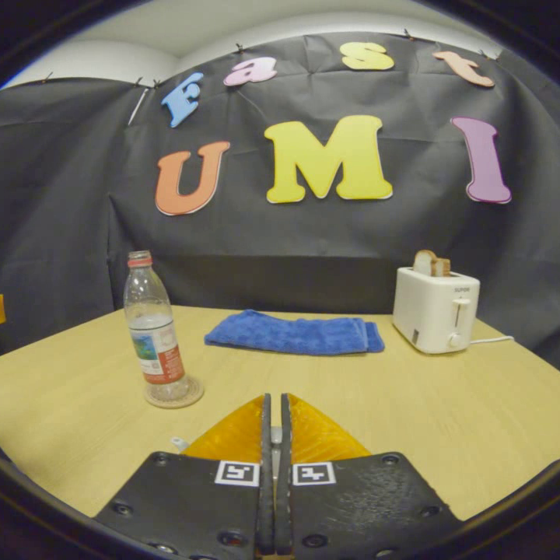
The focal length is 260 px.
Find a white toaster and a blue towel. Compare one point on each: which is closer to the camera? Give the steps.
White toaster: pixel (435, 309), depth ≈ 41.3 cm
Blue towel: pixel (317, 337), depth ≈ 52.3 cm
Compare the depths: 41.3 < 52.3
Answer: white toaster
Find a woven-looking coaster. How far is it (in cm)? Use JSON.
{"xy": [196, 391], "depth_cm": 34.7}
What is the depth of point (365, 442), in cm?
23.3
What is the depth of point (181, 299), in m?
0.944
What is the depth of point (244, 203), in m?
0.766
